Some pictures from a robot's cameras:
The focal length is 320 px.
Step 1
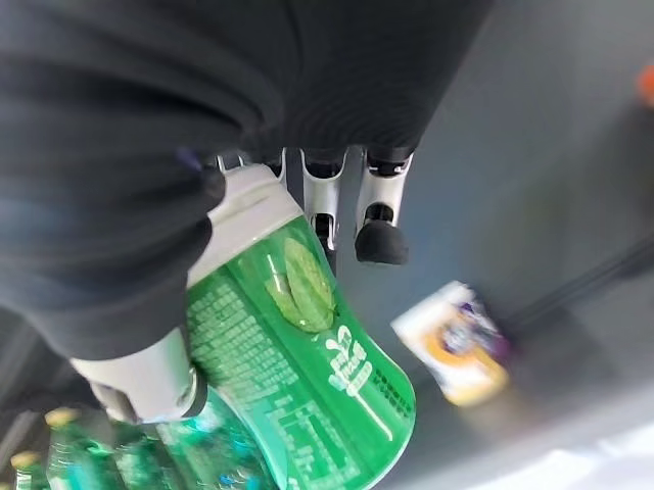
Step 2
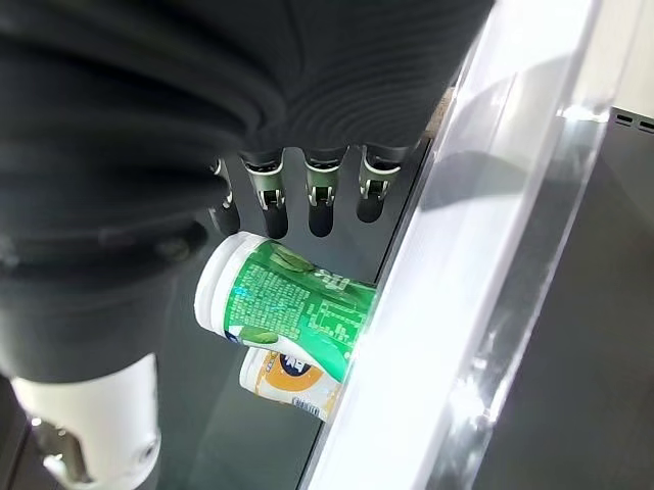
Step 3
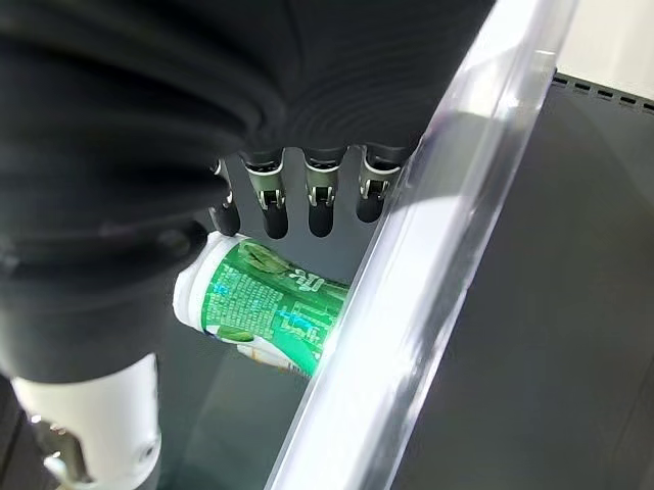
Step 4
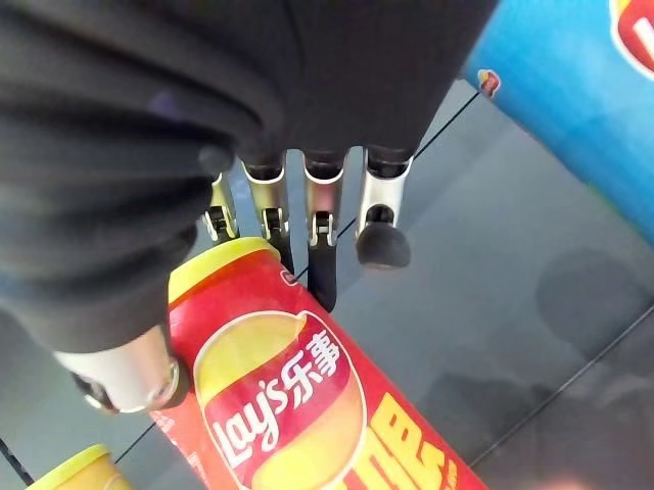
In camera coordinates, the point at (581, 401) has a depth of 25 cm.
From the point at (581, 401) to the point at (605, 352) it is 5 cm.
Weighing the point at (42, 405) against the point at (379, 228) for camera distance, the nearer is the point at (379, 228).
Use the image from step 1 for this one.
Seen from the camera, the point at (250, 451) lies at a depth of 13 cm.
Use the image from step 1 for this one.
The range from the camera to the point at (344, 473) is 9 cm.
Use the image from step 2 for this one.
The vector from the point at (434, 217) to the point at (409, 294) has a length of 2 cm.
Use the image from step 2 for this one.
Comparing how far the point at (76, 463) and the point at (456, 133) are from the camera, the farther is the point at (456, 133).
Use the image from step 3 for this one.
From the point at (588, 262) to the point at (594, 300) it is 4 cm.
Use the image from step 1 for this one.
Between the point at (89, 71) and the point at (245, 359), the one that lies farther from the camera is the point at (245, 359).
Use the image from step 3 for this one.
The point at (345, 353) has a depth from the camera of 11 cm.
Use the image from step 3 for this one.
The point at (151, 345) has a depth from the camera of 7 cm.
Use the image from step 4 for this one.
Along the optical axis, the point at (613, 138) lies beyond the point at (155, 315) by 6 cm.
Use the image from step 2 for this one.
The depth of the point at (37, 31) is 4 cm.
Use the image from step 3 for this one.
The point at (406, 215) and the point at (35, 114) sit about 10 cm from each other.
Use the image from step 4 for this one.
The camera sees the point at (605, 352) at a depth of 26 cm.
